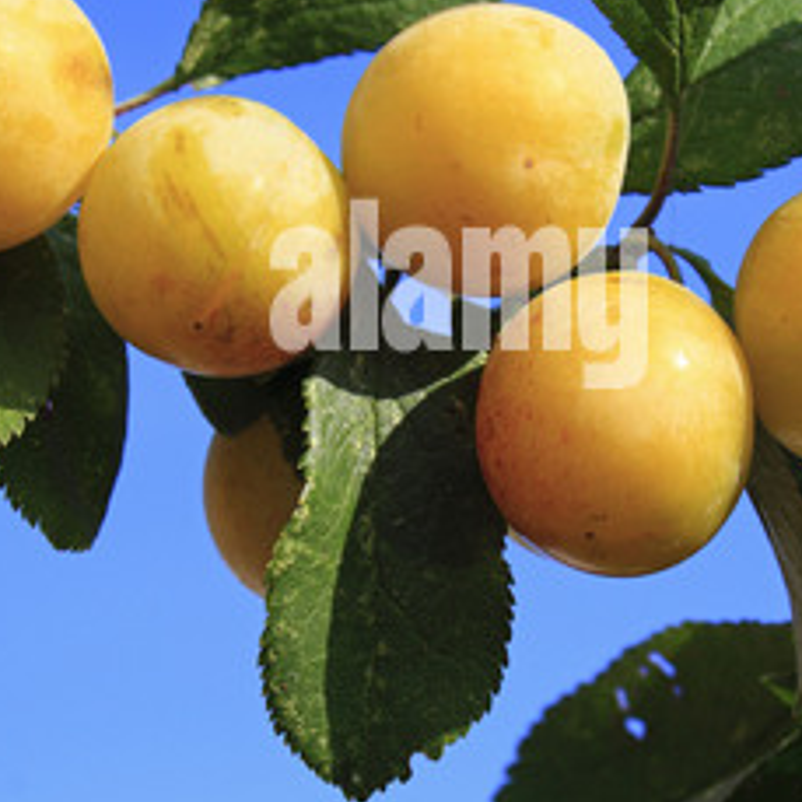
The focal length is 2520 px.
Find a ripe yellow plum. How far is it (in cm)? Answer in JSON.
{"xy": [614, 422], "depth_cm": 23.6}
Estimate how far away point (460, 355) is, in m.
0.258
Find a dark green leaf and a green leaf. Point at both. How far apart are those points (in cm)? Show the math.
Dark green leaf: at (386, 572), depth ≈ 24.1 cm
Green leaf: at (800, 537), depth ≈ 25.2 cm
Offset across the image ≈ 4.1 cm
Depth offset = 25.2 − 24.1 = 1.1 cm
Straight-line distance = √(offset across the image² + depth offset²) = √(4.1² + 1.1²) = 4.2 cm
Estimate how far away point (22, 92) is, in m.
0.246
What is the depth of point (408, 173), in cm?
24.3
